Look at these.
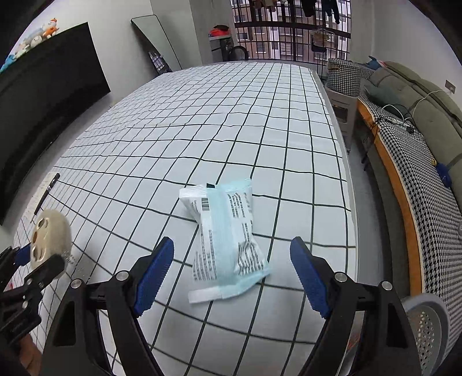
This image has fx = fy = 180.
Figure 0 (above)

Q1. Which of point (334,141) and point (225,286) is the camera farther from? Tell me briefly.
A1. Farther: point (334,141)

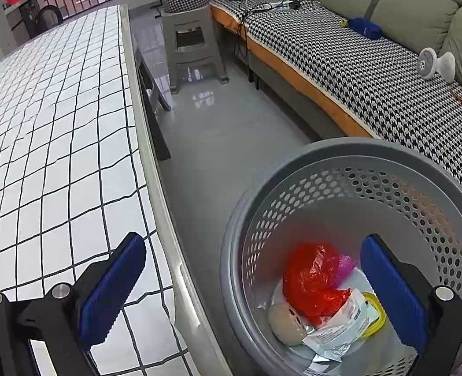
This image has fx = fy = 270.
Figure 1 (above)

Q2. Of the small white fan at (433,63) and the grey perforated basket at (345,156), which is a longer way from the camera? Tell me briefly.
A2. The small white fan, by depth.

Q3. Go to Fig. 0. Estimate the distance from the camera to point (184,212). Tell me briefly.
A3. Maybe 19.5 cm.

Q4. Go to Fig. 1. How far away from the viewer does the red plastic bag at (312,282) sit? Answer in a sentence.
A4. It's roughly 34.7 cm from the lens.

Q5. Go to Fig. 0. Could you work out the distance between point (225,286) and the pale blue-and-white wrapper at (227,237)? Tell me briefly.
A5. approx 3.9 cm

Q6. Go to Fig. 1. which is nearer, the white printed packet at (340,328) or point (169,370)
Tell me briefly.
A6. Going with point (169,370).

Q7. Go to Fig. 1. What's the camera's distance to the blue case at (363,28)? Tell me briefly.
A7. 95.9 cm.

